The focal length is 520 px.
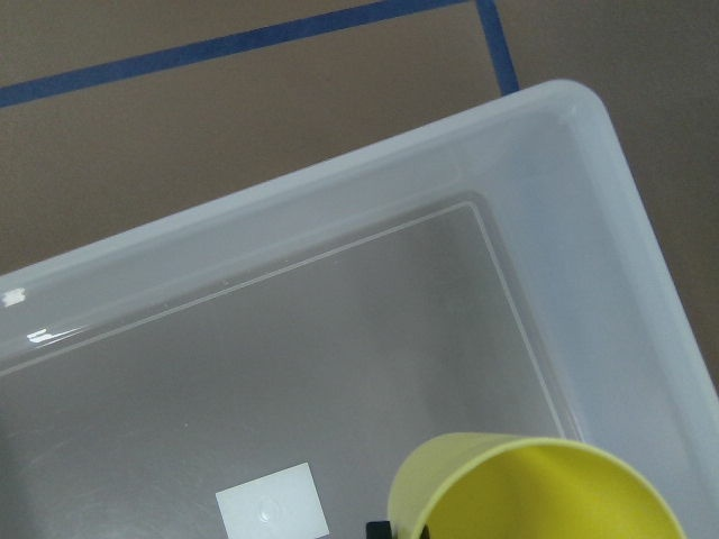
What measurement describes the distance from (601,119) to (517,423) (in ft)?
0.503

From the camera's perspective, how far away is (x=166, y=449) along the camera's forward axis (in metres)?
0.245

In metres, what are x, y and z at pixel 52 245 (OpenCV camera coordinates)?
(-0.147, -0.013, 0.250)

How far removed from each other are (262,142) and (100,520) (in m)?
0.194

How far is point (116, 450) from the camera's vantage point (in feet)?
0.799

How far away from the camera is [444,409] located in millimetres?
253

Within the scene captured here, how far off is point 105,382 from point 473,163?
0.649ft

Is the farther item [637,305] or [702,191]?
[702,191]

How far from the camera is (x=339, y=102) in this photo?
262 millimetres

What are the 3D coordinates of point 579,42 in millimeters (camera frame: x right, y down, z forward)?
(114, -120, 270)

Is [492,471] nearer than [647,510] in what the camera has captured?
No

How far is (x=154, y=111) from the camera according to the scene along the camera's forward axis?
256mm

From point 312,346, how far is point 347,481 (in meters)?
0.066

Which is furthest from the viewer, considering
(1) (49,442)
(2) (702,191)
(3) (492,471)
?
(2) (702,191)

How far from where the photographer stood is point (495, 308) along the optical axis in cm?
25.8

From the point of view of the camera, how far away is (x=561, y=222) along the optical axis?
0.675ft

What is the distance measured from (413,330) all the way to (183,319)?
4.36 inches

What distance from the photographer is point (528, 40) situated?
0.269m

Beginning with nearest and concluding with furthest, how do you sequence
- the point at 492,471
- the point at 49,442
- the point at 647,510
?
the point at 647,510 < the point at 492,471 < the point at 49,442

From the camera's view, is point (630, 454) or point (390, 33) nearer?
point (630, 454)

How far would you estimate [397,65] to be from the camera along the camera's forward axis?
26.5 centimetres

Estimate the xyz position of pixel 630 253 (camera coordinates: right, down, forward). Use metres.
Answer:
(0.086, -0.006, 0.166)

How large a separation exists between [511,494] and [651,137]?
192 mm
